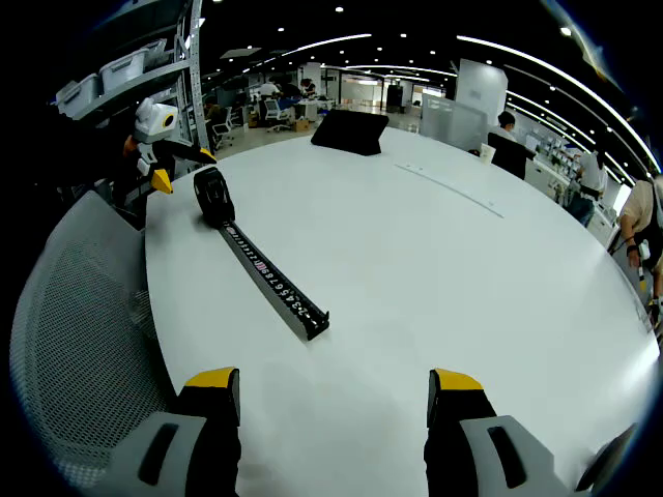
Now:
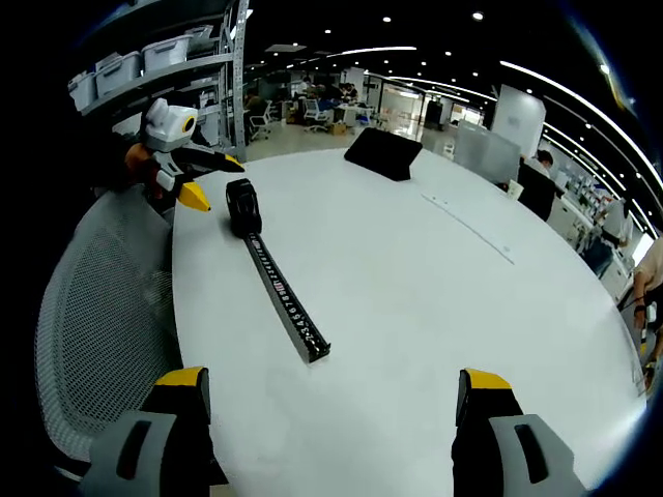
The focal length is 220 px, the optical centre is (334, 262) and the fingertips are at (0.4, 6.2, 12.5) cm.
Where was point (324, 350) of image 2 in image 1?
[322, 322]
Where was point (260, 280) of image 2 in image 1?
[239, 263]
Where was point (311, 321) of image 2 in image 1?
[302, 294]
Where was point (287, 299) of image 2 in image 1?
[271, 277]
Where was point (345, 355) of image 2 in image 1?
[346, 325]
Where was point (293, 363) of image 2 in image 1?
[288, 342]
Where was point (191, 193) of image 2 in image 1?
[159, 179]
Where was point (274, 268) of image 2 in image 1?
[252, 249]
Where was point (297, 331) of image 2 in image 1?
[288, 307]
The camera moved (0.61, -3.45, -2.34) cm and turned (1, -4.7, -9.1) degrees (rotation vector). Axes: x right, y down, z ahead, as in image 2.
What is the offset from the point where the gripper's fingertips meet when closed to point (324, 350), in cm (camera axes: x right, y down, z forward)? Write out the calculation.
Same point in image 1: (322, 322)
Lens distortion: too large to triangulate
Depth ≈ 20.9 cm
Right of the camera ≈ -1.1 cm
Down from the camera ≈ 8.9 cm
From the fingertips = (right, down, depth) - fingertips = (-1.1, 8.9, 20.9) - (0.4, 6.2, 12.5) = (-1.5, 2.7, 8.4) cm
If I closed now, would that point be between the fingertips? no
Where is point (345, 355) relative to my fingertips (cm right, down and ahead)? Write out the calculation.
Same point in image 1: (346, 325)
Lens distortion: too large to triangulate
Depth ≈ 21.5 cm
Right of the camera ≈ 1.1 cm
Down from the camera ≈ 9.8 cm
From the fingertips = (right, down, depth) - fingertips = (1.1, 9.8, 21.5) - (0.4, 6.2, 12.5) = (0.7, 3.6, 9.0) cm
If I closed now, would that point be between the fingertips? no
